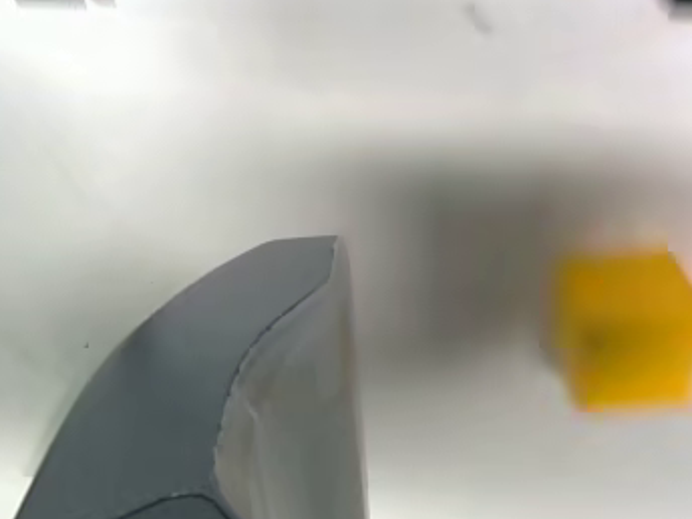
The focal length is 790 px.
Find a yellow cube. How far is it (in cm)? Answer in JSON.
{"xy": [630, 310], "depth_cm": 24.7}
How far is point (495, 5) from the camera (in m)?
0.225
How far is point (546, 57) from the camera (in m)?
0.234
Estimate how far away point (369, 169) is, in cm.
25.7
